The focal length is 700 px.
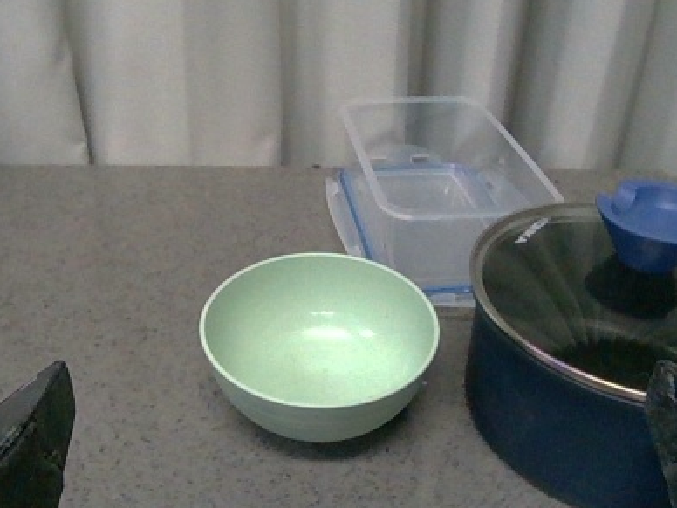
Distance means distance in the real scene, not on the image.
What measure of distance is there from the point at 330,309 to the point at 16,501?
1.258 feet

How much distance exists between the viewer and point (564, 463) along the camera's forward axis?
0.362m

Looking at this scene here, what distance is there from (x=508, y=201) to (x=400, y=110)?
0.483 feet

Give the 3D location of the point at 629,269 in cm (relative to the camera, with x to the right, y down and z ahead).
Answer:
(15.1, 0.8, 37.2)

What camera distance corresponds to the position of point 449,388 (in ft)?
1.467

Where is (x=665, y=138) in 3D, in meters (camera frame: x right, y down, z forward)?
(0.338, -0.120, 0.737)

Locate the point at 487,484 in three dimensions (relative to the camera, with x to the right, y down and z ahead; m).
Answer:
(0.080, 0.124, 0.385)

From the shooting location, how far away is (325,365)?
17.57 inches

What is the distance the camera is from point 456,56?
0.671m

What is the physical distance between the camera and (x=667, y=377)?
0.100 metres

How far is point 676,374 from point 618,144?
0.704 metres

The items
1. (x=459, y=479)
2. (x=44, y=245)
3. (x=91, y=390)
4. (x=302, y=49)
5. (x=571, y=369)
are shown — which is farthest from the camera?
(x=302, y=49)

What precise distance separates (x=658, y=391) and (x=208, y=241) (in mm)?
502

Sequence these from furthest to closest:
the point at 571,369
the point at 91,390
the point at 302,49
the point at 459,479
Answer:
the point at 302,49, the point at 91,390, the point at 459,479, the point at 571,369

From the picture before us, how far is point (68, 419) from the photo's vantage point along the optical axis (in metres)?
0.098

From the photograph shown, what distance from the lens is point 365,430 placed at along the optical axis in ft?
1.238

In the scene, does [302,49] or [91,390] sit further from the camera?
[302,49]

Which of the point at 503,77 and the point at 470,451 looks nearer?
the point at 470,451

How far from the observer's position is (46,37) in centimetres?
60.8

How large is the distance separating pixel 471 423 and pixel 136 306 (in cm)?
24.7

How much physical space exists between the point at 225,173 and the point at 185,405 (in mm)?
316

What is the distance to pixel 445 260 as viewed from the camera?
0.500 metres

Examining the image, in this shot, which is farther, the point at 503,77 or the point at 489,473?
the point at 503,77
